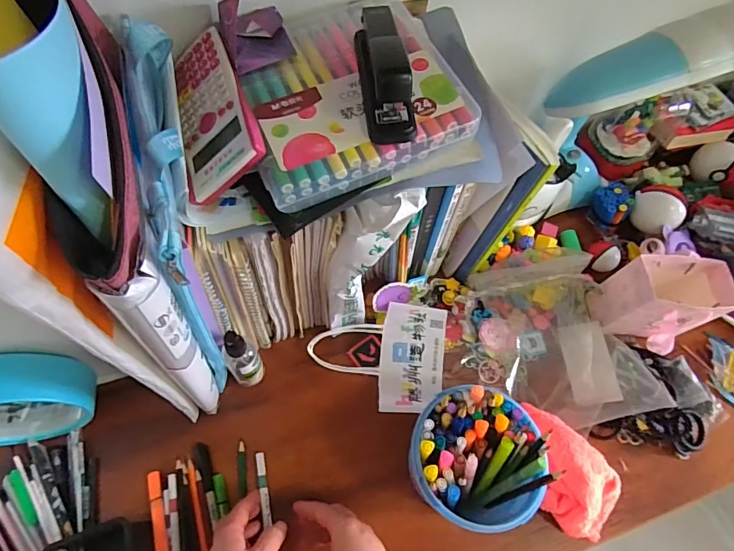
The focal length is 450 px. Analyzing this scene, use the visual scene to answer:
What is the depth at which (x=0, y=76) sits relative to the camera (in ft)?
0.627

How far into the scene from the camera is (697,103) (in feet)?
2.318

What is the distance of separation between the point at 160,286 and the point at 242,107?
16.0cm

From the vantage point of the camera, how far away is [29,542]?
1.564ft

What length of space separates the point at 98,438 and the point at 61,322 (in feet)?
1.121

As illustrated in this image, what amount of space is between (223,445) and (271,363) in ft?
0.374

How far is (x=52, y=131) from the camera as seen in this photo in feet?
0.722

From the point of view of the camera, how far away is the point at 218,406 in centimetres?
56.9

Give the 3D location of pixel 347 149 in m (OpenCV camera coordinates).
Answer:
(-0.016, -0.103, 0.360)

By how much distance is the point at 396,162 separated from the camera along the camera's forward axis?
1.223 ft

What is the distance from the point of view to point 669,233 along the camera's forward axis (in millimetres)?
660

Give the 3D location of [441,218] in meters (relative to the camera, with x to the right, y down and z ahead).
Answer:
(0.088, -0.068, 0.525)

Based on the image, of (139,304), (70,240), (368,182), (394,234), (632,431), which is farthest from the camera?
(632,431)

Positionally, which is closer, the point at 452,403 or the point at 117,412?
the point at 452,403

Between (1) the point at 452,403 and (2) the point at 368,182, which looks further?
(1) the point at 452,403

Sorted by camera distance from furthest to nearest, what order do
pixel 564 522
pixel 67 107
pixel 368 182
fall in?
1. pixel 564 522
2. pixel 368 182
3. pixel 67 107

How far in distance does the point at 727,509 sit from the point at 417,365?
1.756 meters

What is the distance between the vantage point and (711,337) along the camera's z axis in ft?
2.120

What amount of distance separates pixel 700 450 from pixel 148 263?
26.25 inches

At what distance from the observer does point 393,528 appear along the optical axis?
524 millimetres

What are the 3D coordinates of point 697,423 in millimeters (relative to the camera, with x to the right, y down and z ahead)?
(421, 188, 578)

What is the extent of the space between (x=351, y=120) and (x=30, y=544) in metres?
0.550

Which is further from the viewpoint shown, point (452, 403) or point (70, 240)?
point (452, 403)
